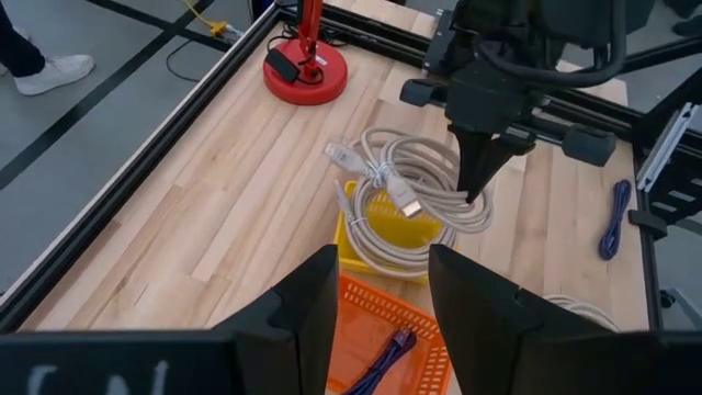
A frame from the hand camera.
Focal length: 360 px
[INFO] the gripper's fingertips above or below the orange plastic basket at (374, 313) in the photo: above
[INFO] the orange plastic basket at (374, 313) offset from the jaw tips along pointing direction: 10.3 in
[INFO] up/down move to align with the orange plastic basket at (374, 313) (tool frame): down: 8.6 in
